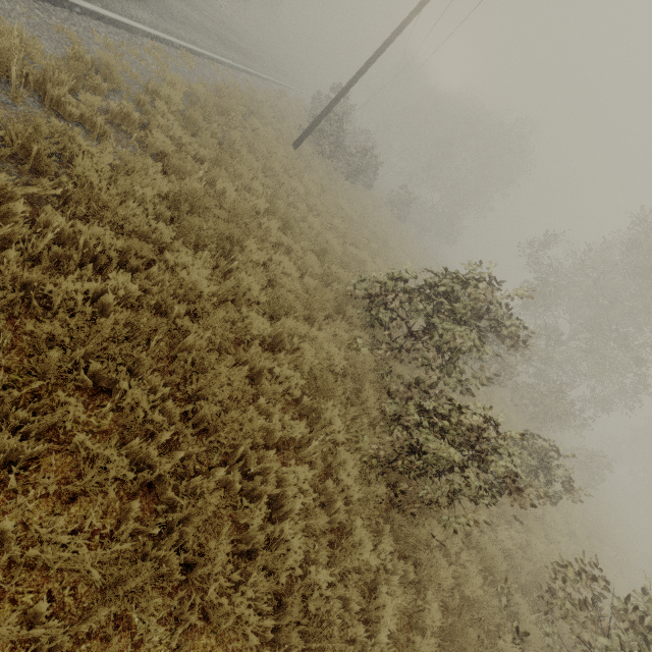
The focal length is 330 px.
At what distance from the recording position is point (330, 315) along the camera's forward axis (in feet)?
26.5

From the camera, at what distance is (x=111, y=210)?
13.5ft

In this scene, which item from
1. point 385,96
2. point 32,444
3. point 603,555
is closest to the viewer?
point 32,444

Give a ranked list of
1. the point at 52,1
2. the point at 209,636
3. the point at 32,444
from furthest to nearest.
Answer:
1. the point at 52,1
2. the point at 209,636
3. the point at 32,444

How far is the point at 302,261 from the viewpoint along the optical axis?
26.8 ft

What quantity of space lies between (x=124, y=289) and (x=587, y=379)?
24823 millimetres

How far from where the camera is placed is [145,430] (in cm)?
329

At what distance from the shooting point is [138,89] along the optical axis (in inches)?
292

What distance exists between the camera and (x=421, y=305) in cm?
680

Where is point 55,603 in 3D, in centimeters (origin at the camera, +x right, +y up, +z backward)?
(-189, -194, -227)

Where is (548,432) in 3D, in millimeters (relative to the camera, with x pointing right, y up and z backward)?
(14883, -7118, -21797)

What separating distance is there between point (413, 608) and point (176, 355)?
4.77 metres

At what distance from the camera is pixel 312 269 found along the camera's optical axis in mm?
8211

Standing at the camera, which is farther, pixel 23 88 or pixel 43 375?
pixel 23 88

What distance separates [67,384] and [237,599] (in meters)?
2.44

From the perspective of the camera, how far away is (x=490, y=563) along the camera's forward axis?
6305 millimetres

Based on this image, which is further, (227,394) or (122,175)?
(122,175)

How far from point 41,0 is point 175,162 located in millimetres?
4277

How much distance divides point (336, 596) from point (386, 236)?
18483mm

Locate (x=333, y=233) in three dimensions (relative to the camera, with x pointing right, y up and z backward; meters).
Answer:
(0.27, 3.26, -11.52)

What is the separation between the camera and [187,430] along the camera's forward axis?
11.9 ft
